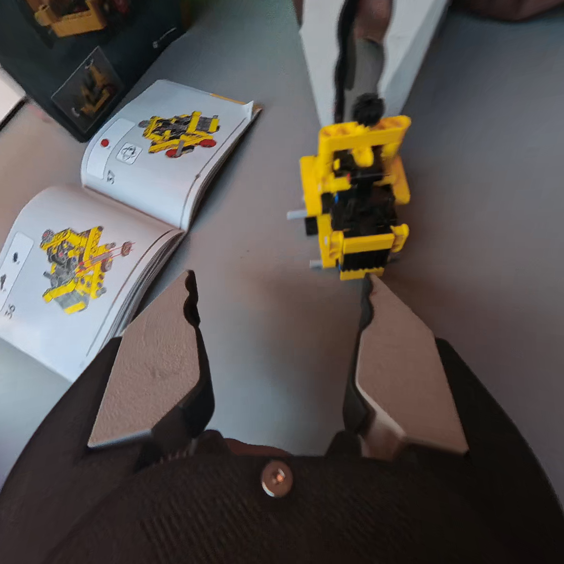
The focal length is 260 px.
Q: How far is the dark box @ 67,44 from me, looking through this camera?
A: I'd say 18.5 cm.
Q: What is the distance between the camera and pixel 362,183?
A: About 13.2 cm.
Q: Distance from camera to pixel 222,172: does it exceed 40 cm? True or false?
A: false
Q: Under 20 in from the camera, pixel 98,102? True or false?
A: true
